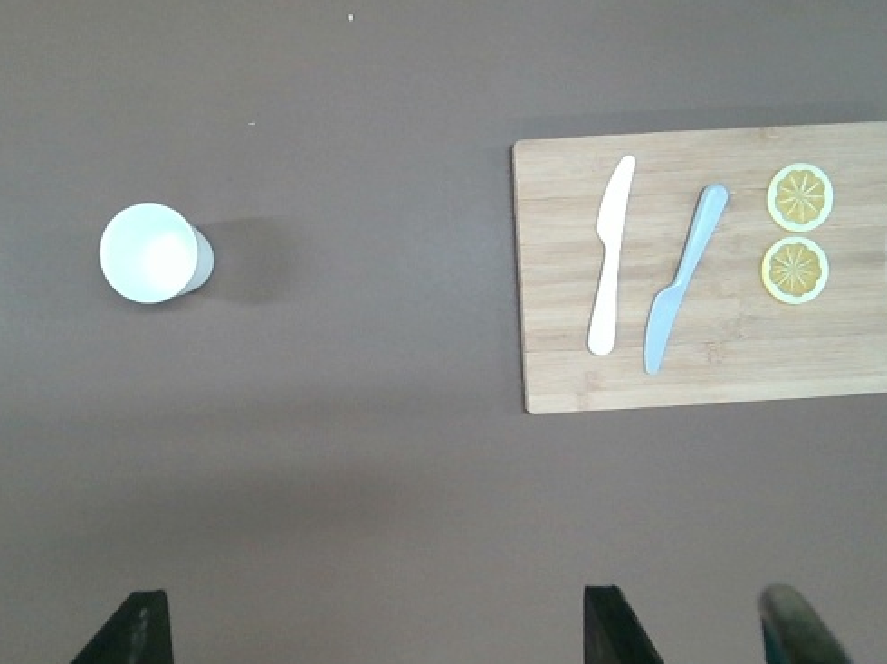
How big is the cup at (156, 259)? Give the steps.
True span ≈ 8.0 cm
Endpoints: (114, 217), (189, 292)
Span in the image = √((189 - 114)² + (292 - 217)²) = 106 px
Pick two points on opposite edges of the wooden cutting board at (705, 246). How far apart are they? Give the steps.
True span ≈ 23.9 cm
Endpoints: (700, 130), (714, 403)
Span in the image = √((714 - 700)² + (403 - 130)²) = 273 px
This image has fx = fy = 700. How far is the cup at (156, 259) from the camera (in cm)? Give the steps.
Distance = focal length · true span / span in the image = 700 · 8.0 / 106 = 52.8 cm
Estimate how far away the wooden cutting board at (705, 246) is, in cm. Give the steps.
Distance = focal length · true span / span in the image = 700 · 23.9 / 273 = 61.3 cm
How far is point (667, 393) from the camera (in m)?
0.617
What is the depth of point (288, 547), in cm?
63.4
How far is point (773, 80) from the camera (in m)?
0.613
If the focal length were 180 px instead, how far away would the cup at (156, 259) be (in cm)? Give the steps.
Distance = focal length · true span / span in the image = 180 · 8.0 / 106 = 13.6 cm
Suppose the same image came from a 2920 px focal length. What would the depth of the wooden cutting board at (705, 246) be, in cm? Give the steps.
Distance = focal length · true span / span in the image = 2920 · 23.9 / 273 = 255.6 cm
